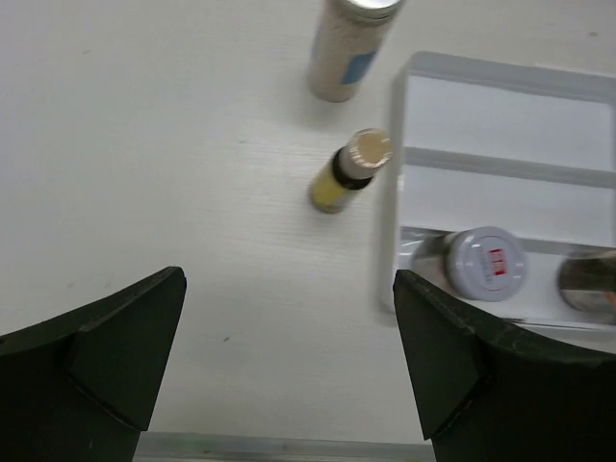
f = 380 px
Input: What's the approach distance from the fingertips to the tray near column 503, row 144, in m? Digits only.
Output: 0.262
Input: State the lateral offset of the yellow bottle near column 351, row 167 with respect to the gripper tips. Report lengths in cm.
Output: right 3.9
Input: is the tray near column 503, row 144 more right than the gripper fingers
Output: Yep.
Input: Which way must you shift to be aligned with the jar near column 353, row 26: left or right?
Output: right
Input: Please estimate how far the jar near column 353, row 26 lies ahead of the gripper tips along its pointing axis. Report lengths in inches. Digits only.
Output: 8.4
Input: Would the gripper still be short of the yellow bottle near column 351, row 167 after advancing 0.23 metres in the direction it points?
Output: Nope.
